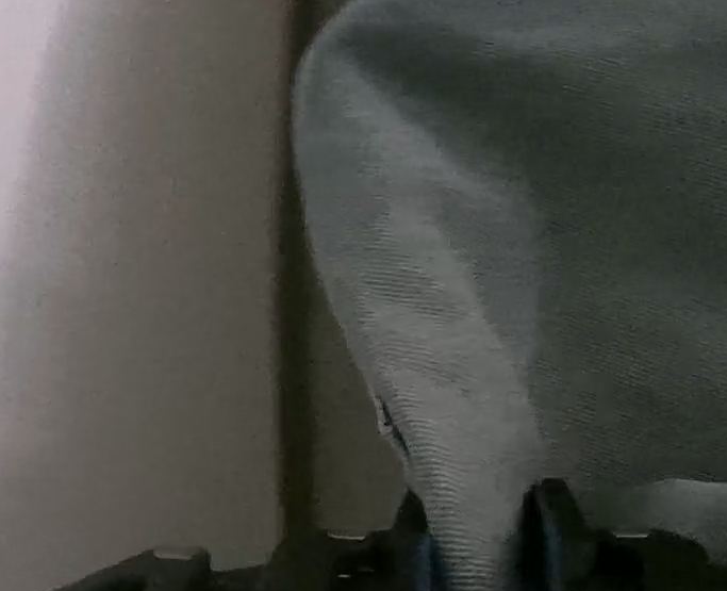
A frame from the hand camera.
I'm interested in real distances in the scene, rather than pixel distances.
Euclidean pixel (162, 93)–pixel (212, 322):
26.1 centimetres
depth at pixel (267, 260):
102.0 centimetres
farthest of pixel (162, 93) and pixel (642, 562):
Pixel (162, 93)
